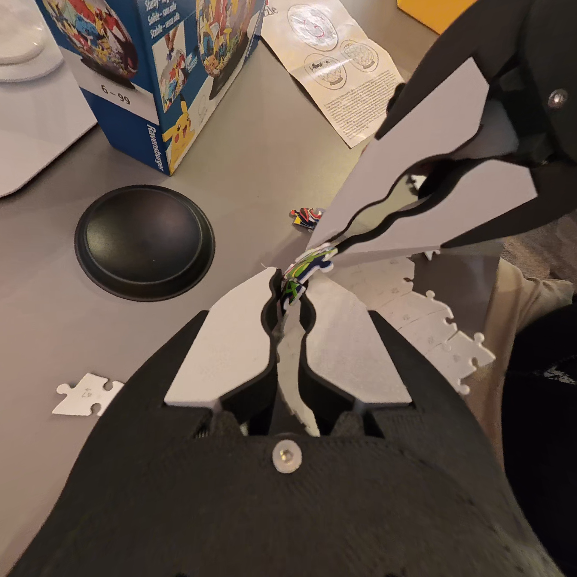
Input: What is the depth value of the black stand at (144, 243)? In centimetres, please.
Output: Roughly 16.9 centimetres.
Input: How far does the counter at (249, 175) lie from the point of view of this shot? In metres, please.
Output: It's roughly 0.220 metres from the lens.
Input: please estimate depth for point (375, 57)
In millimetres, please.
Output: Estimated at 305 millimetres.
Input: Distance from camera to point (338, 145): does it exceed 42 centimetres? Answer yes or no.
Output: no
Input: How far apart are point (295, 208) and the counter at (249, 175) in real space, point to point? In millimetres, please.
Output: Close to 51 millimetres.
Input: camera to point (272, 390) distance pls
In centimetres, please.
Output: I'd estimate 7.5 centimetres.
